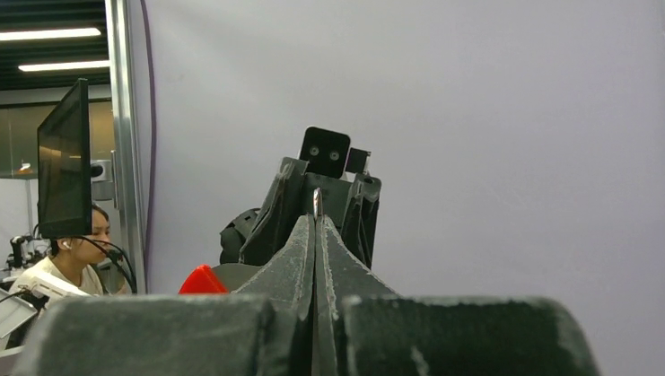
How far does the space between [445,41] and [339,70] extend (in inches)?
7.98

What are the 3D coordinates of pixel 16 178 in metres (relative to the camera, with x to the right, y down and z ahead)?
(-3.447, -0.107, 4.069)

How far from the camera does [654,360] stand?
0.730 meters

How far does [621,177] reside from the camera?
730 mm

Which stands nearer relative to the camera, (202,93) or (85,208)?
(85,208)

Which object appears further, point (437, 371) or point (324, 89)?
point (324, 89)

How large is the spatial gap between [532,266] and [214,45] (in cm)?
70.1

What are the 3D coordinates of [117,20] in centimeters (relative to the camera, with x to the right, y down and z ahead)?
(-37.8, -29.4, 65.5)

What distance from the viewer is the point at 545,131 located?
0.719 meters

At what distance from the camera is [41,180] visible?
2.242ft

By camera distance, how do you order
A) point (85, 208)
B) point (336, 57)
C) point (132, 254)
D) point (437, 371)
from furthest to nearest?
1. point (336, 57)
2. point (132, 254)
3. point (85, 208)
4. point (437, 371)

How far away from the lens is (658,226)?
28.95 inches

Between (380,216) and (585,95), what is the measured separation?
447 millimetres

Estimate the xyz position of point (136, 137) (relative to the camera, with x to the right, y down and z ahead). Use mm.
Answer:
(-341, -88, 659)

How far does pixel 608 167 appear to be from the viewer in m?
0.728

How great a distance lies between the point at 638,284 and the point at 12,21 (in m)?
4.372

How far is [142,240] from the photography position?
0.648 metres

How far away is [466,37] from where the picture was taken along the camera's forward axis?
710 mm

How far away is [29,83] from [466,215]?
5.061m

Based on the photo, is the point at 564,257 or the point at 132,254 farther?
the point at 564,257

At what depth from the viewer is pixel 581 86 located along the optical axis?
72.6 cm

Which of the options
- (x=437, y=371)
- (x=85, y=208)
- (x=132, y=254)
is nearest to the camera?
(x=437, y=371)

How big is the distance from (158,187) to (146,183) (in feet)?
0.069
